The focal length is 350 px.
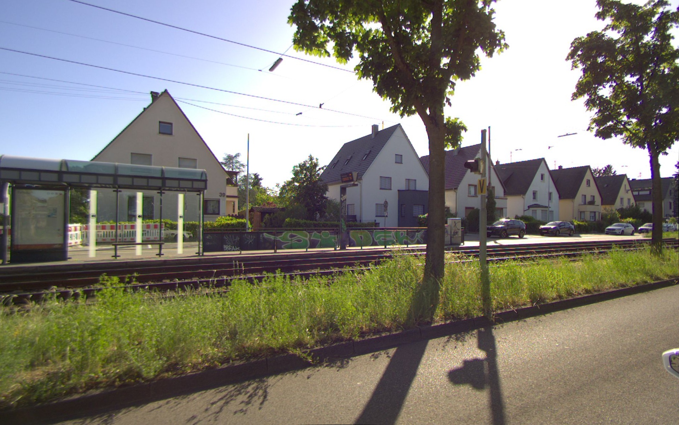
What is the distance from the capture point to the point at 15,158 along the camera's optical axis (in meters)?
9.61

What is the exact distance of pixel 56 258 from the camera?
10.8 m

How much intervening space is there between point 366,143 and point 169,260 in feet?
105

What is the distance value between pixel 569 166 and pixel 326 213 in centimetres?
5186

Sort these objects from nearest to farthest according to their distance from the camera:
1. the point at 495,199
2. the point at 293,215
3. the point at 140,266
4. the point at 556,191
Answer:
the point at 140,266, the point at 293,215, the point at 495,199, the point at 556,191

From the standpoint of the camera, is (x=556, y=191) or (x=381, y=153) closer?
(x=381, y=153)

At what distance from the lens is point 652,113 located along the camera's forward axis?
10785 mm

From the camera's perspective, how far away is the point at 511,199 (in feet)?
170

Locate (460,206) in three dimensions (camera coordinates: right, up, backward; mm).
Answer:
(14800, 1021, -43484)

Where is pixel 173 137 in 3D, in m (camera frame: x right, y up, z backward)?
(-13.24, 5.79, -27.28)

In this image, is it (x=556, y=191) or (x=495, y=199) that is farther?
(x=556, y=191)

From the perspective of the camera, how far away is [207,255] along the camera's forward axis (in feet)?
40.0

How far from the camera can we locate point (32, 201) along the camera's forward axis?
1051 centimetres

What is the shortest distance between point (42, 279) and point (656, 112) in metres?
17.9

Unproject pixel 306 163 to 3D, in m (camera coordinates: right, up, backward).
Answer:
(-3.63, 5.02, -35.41)

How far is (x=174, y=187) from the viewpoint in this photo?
11.3 meters

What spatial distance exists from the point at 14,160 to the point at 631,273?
1597cm

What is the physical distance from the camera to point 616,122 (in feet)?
38.5

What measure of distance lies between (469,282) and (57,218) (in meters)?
12.1

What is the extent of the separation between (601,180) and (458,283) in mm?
79010

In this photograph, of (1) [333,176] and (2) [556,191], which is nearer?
(1) [333,176]

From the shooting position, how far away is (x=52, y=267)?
30.7 ft

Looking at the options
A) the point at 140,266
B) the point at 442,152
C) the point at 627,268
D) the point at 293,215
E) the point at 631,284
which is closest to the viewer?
the point at 442,152
